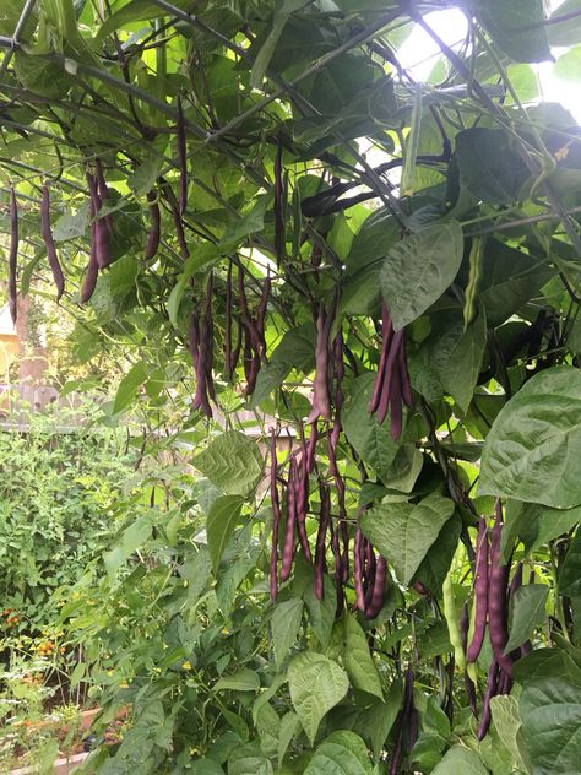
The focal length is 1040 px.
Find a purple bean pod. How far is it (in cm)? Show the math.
Location: (498, 597)
Opposite edges: (498, 502), (505, 672)
Size in the image = sqrt((505 - 498)**2 + (672 - 502)**2) = 170 px
Real size ~ 17.3 cm
Depth = focal length * real size / size in the image = 1040 * 17.3 / 170 = 105.8 cm
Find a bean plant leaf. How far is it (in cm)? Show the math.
Location: (421, 270)
Opposite edges: (390, 314), (455, 221)
Size in the image = sqrt((455 - 390)**2 + (314 - 221)**2) = 113 px
Real size ~ 11.1 cm
Depth = focal length * real size / size in the image = 1040 * 11.1 / 113 = 102.2 cm
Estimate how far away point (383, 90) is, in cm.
105.1
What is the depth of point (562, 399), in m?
0.971
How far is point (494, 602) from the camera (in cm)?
105.1
